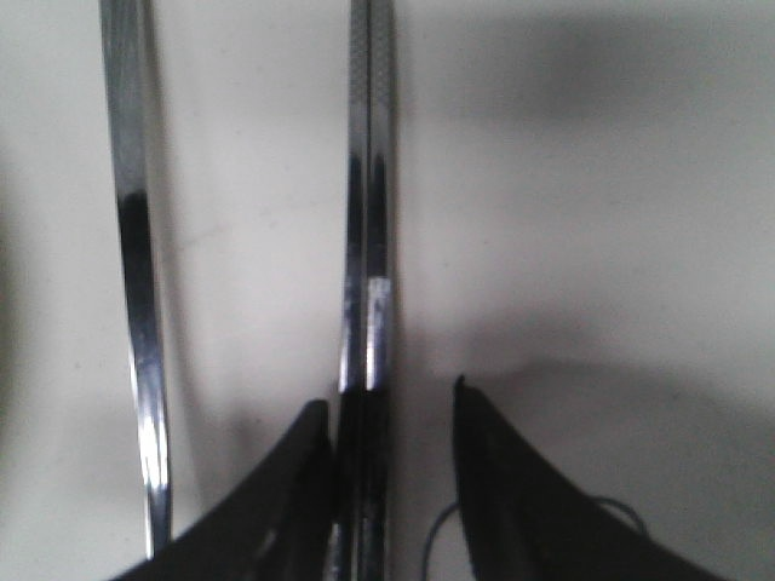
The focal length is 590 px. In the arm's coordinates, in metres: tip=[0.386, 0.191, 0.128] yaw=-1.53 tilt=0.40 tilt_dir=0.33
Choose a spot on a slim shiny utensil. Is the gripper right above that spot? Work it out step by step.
Slim shiny utensil: at (359, 544)
Where the gripper would land: (404, 427)
Gap right in the picture: about -0.010 m
Gap up in the picture: about -0.024 m
Picture right, in the arm's axes = (cos(yaw), sin(yaw)) = (cos(-1.53), sin(-1.53)) = (0.041, -0.999)
Picture up, in the arm's axes = (-sin(yaw), cos(yaw)) = (0.999, 0.041)
Move = gap right * picture right + gap up * picture up = -0.010 * (0.041, -0.999) + (-0.024) * (0.999, 0.041) = (-0.024, 0.009) m
New position = tip + move = (0.386, 0.191) + (-0.024, 0.009) = (0.362, 0.200) m
Length of the move = sqrt((-0.024)^2 + 0.009^2) = 0.026 m
Lined up (within 0.02 m)? 0.026 >= 0.02, so no
